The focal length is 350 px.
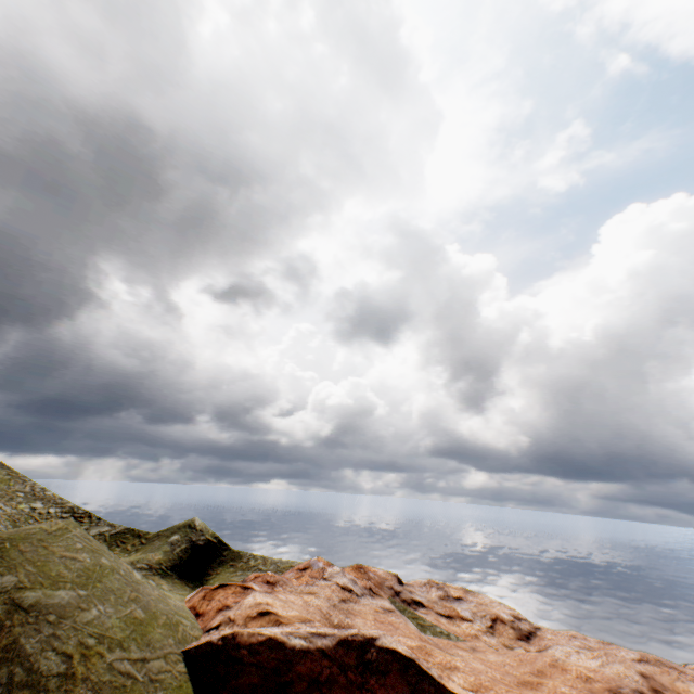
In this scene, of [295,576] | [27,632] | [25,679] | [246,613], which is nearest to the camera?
[25,679]

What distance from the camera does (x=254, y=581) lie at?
79.3 ft

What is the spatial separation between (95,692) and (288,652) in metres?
8.01

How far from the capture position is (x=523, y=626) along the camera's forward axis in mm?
35844

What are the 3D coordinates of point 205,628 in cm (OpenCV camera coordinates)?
(-794, 1579, 1947)

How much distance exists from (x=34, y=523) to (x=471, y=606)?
155ft

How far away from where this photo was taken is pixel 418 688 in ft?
54.3

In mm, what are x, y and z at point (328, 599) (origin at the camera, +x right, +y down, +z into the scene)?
(-1357, 18028, 24812)

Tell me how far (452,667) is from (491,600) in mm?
24773

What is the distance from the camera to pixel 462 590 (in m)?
40.5

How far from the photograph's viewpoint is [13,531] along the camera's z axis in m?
17.6

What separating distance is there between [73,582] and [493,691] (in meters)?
22.2

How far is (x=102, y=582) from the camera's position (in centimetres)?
1706

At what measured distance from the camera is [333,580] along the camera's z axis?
90.7ft

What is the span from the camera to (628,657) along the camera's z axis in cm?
3081

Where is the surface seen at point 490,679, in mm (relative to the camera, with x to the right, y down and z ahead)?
(8268, 19126, 19969)

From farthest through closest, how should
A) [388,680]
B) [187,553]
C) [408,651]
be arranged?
[187,553] → [408,651] → [388,680]

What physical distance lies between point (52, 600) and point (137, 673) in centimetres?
470

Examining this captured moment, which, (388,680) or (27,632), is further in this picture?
(388,680)

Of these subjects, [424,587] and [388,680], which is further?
[424,587]

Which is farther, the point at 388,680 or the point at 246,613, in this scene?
the point at 246,613

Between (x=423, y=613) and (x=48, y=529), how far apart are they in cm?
3133

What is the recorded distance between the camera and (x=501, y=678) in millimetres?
22828
